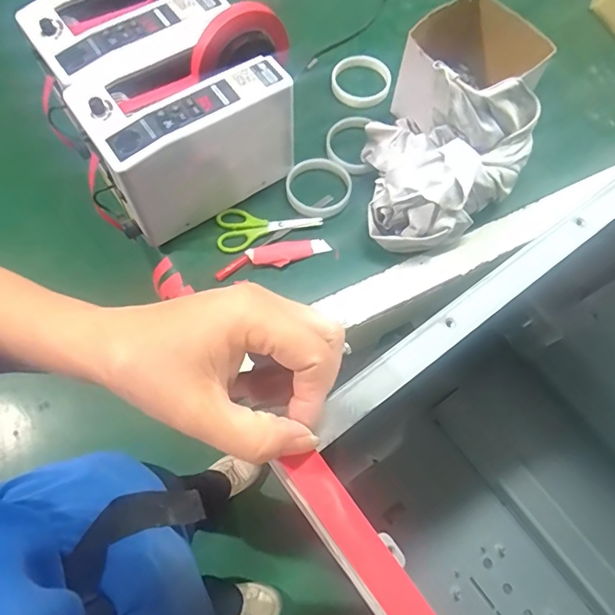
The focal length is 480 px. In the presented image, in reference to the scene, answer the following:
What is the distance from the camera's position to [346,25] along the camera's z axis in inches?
29.08

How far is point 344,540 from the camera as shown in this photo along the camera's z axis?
195 millimetres

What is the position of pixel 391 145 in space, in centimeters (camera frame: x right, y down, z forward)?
(10.5, -20.2, 59.6)

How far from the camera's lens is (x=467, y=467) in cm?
50.9

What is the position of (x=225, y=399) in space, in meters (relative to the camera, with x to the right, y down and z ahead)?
(-0.031, 0.035, 0.183)

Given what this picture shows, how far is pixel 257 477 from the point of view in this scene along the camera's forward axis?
1.163m

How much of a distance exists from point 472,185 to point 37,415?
1238 mm

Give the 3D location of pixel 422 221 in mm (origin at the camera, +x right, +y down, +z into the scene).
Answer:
(130, -98, 545)

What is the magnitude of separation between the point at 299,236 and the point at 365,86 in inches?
10.32

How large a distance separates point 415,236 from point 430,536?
32.4 cm

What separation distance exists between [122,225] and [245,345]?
443 millimetres

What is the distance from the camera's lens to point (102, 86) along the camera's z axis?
1.645 feet

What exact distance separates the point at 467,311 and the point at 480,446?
0.331 metres

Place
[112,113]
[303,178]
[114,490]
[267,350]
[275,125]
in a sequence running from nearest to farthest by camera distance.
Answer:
[267,350], [114,490], [112,113], [275,125], [303,178]

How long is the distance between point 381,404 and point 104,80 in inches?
18.75

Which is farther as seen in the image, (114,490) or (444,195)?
(444,195)

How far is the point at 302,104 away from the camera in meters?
0.660

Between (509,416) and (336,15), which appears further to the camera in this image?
(336,15)

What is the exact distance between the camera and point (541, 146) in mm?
630

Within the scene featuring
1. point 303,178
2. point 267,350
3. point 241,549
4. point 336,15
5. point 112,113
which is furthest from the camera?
point 241,549

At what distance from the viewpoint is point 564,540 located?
560 mm

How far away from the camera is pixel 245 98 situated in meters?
0.495

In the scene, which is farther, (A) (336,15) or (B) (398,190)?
(A) (336,15)
